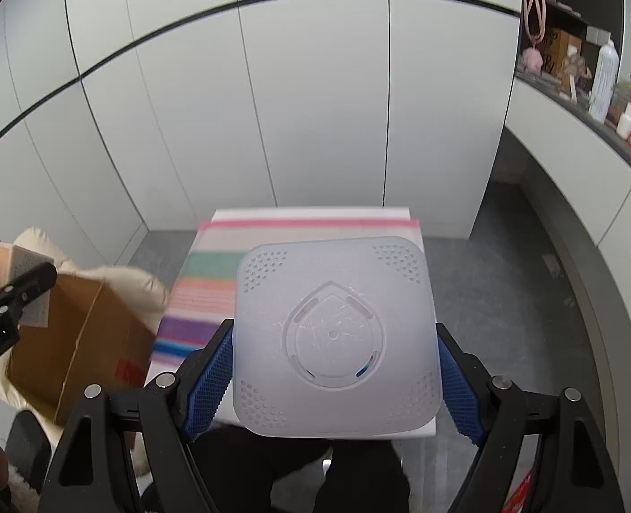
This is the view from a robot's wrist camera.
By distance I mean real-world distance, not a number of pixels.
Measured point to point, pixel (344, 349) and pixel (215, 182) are 121 centimetres apart.
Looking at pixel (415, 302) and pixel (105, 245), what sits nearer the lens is pixel (415, 302).
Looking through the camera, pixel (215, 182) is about 116 centimetres away.
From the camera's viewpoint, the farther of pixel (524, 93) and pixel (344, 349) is pixel (524, 93).
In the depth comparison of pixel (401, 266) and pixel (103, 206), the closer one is pixel (401, 266).
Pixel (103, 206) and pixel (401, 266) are 153 centimetres apart.
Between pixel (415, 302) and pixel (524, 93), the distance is 92 centimetres.
